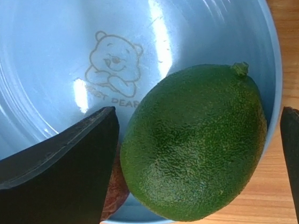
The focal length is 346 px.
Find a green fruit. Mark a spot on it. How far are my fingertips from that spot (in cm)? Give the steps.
Where the fingertips would meet: pixel (197, 116), depth: about 14.9 cm
Green fruit: pixel (195, 141), depth: about 14.4 cm
Forward = object depth - fingertip depth = 14.4 - 14.9 = -0.5 cm
Right of the fingertips: about -0.1 cm
Down from the fingertips: about 1.0 cm
Distance = sqrt(forward^2 + right^2 + down^2) = sqrt((-0.5)^2 + (-0.1)^2 + 1.0^2) = 1.1 cm
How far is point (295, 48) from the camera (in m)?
0.186
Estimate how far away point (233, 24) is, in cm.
18.1
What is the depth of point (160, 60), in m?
0.199
